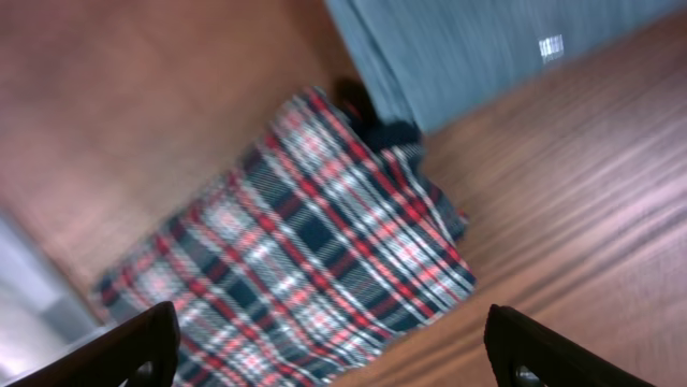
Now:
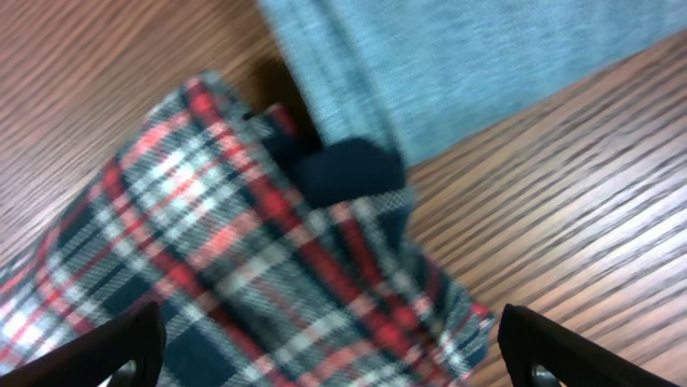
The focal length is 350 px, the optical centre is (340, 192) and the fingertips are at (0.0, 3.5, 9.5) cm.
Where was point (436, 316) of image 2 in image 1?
[434, 207]
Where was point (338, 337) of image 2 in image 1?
[387, 215]
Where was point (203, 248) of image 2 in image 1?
[322, 173]
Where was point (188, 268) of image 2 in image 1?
[314, 183]
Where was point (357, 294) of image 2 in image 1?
[398, 194]
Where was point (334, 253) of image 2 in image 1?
[385, 174]
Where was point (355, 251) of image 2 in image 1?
[396, 173]
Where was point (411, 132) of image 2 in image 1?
[421, 114]
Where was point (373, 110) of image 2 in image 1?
[404, 106]
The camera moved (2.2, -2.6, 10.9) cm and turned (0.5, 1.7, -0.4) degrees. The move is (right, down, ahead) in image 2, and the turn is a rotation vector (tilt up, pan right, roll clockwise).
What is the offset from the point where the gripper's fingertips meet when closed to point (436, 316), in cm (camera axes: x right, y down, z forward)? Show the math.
Match in image 1: (434, 207)
Lens distortion: small
Without the rotation = (434, 207) rotated by (-0.5, -1.7, 0.4) degrees = (423, 211)
Disparity in y = 211 - 316 = -105 px
Pixels from centre = 211 - 192 = 19 px
Depth = (focal length * move down - pixels from centre * move ahead) / disparity = (350 * (-2.6) - 19 * 10.9) / (-105) = (-910 - 207.1) / (-105) = -1117.1 / (-105) = 10.6 cm
Right of the camera = (x - centre x) * depth / focal length = (436 - 340) * 10.6 / 350 = 2.9 cm
Down from the camera = (y - centre y) * depth / focal length = (316 - 192) * 10.6 / 350 = 3.8 cm
From the fingertips = (right, down, depth) - fingertips = (2.9, 3.8, 10.6) - (0.0, 3.5, 9.5) = (2.9, 0.3, 1.1) cm
Between the fingers? maybe
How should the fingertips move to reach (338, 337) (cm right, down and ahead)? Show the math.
Match in image 1: (387, 215)
Lens distortion: small
Without the rotation = (387, 215) rotated by (-0.5, -1.7, 0.4) degrees = (376, 218)
Disparity in y = 218 - 337 = -119 px
Pixels from centre = 218 - 192 = 26 px
Depth = (focal length * move down - pixels from centre * move ahead) / disparity = (350 * (-2.6) - 26 * 10.9) / (-119) = (-910 - 283.4) / (-119) = -1193.4 / (-119) = 10.0 cm
Right of the camera = (x - centre x) * depth / focal length = (338 - 340) * 10.0 / 350 = -0.1 cm
Down from the camera = (y - centre y) * depth / focal length = (337 - 192) * 10.0 / 350 = 4.1 cm
From the fingertips = (right, down, depth) - fingertips = (-0.1, 4.1, 10.0) - (0.0, 3.5, 9.5) = (-0.1, 0.6, 0.5) cm
Between the fingers? yes
